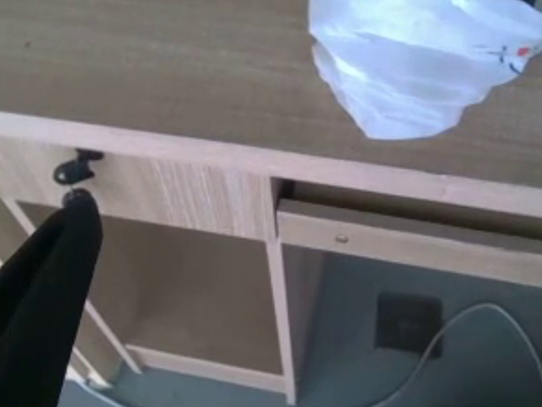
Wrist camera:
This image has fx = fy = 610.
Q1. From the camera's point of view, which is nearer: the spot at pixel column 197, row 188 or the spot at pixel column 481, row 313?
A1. The spot at pixel column 197, row 188 is closer.

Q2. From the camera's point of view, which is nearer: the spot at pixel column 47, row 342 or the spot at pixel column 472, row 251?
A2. The spot at pixel column 47, row 342 is closer.

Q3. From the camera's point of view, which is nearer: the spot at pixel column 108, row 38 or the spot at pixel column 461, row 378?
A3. The spot at pixel column 108, row 38 is closer.

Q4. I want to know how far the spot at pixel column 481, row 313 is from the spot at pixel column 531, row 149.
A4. About 0.741 metres apart.

